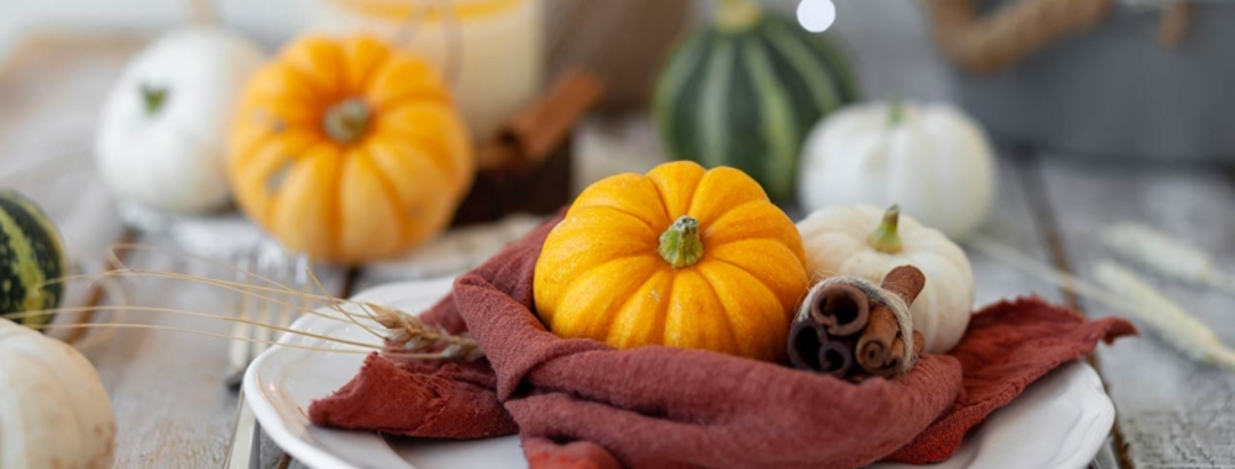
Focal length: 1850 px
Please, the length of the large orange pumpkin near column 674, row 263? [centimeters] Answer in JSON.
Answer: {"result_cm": 7.9}
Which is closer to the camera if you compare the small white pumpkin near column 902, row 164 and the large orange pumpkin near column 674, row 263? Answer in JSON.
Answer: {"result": "large orange pumpkin"}
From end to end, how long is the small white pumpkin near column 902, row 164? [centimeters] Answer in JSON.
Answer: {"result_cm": 8.6}
